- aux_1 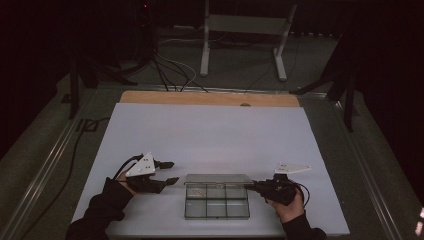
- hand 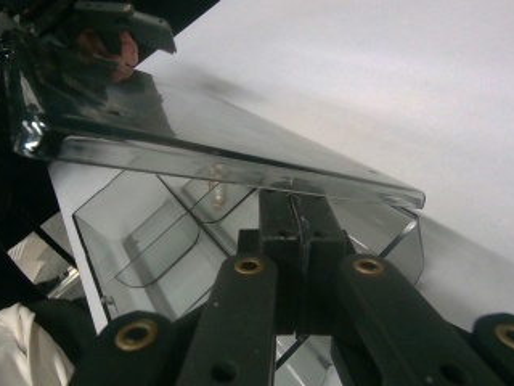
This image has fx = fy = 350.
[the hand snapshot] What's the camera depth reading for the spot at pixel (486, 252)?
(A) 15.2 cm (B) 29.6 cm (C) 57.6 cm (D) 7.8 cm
(A) 15.2 cm
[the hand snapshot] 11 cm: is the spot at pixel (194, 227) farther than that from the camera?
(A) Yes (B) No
(A) Yes
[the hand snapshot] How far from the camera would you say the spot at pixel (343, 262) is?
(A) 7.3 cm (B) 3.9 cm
(A) 7.3 cm
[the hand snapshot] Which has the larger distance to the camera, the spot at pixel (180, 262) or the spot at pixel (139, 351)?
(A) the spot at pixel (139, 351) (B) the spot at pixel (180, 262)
(B) the spot at pixel (180, 262)
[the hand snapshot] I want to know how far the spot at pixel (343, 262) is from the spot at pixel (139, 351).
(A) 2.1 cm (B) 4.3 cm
(B) 4.3 cm
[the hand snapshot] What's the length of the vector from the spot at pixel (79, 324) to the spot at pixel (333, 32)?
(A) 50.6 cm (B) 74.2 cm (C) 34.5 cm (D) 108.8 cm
(C) 34.5 cm
